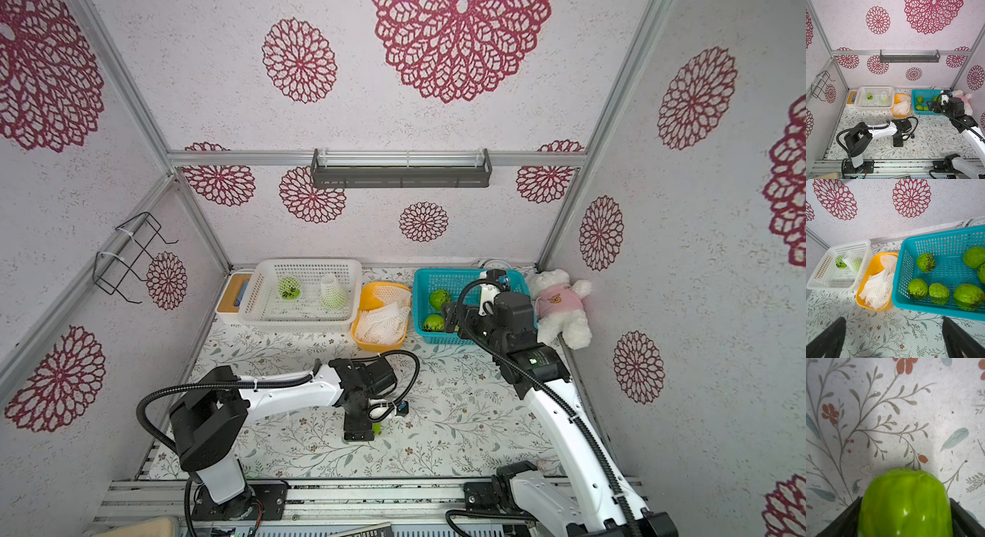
What's the distance to the spot at (900, 441) from the camera position?
(A) 96 mm
(B) 166 mm
(C) 55 mm
A
What's the distance to the bare green custard apple located at (904, 506) from the camera position?
(A) 59 mm
(B) 99 mm
(C) 166 mm
A
What's the distance to the spot at (850, 414) from the camera position?
(A) 93 mm
(B) 52 mm
A
